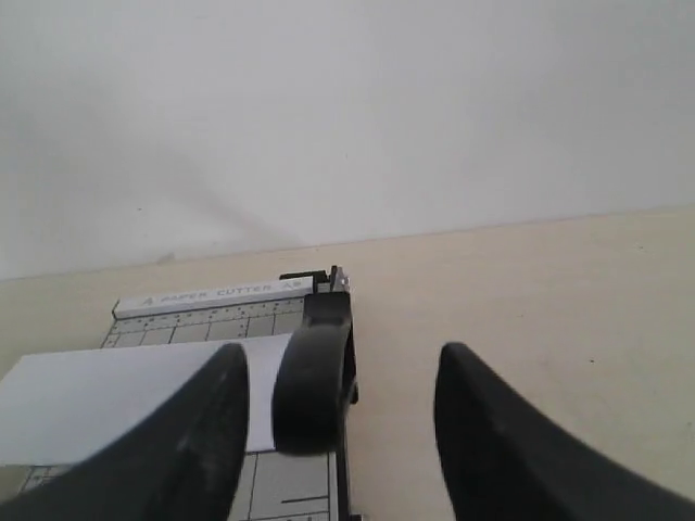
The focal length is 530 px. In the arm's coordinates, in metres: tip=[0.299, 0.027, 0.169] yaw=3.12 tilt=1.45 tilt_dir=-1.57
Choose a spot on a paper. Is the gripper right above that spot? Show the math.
Paper: pixel (71, 402)
Going straight down, the gripper lands at: (349, 415)
Error right in the image ≈ -0.199 m
Error up in the image ≈ 0.172 m
Image right, in the arm's axes = (cos(yaw), sin(yaw)) = (cos(3.12), sin(3.12)) = (-1.000, 0.022)
Image up, in the arm's axes = (-sin(yaw), cos(yaw)) = (-0.022, -1.000)
Move = error right × image right + error up × image up = -0.199 × (-1.000, 0.022) + 0.172 × (-0.022, -1.000) = (0.195, -0.176) m
Target = tip + move = (0.299, 0.027) + (0.195, -0.176) = (0.494, -0.149) m
Length of the move = √(0.195² + (-0.176)²) = 0.263 m
Lined up (within 0.02 m)? 0.263 ≥ 0.02, so no
